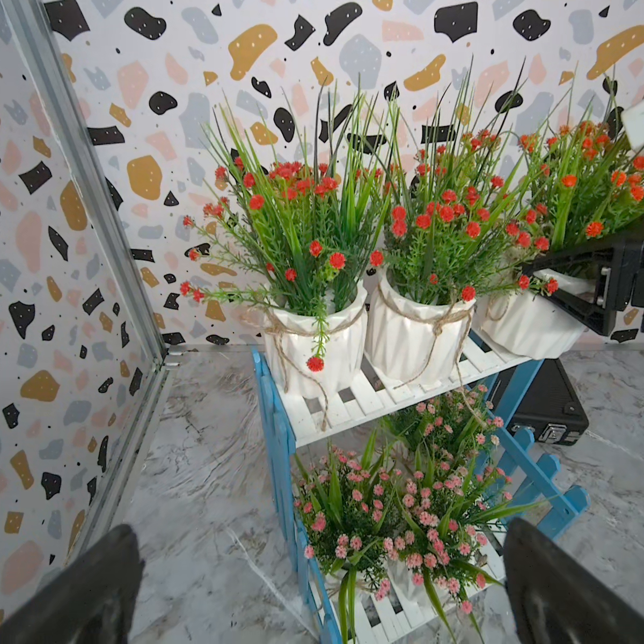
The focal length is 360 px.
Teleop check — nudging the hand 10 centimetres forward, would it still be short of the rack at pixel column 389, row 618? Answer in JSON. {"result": true}
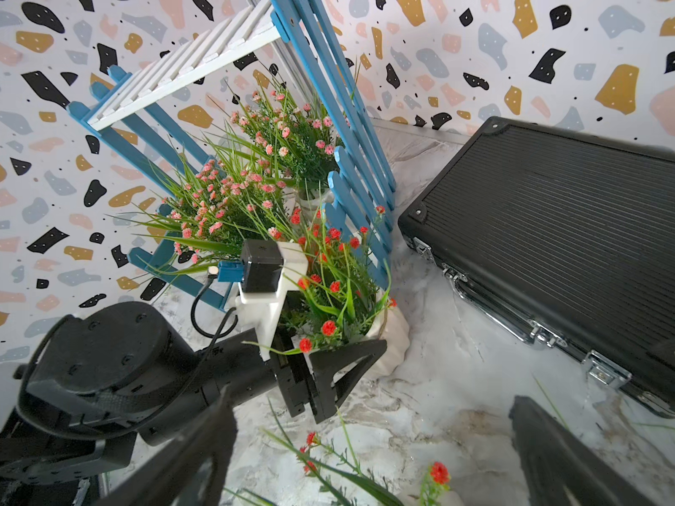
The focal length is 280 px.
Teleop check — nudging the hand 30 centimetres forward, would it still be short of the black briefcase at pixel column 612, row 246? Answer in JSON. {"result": false}
